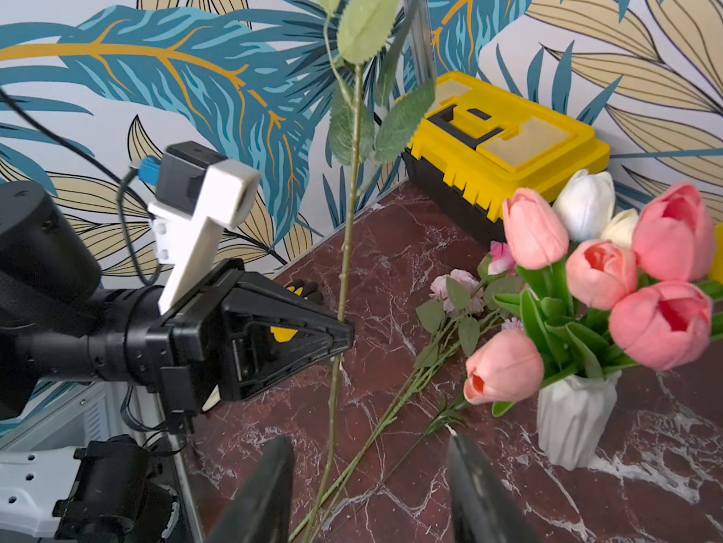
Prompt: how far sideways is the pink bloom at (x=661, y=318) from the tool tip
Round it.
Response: From here, 0.13 m right.

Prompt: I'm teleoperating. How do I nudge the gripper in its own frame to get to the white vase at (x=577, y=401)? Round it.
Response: Shift 0.17 m right, 0.16 m down and 0.16 m forward.

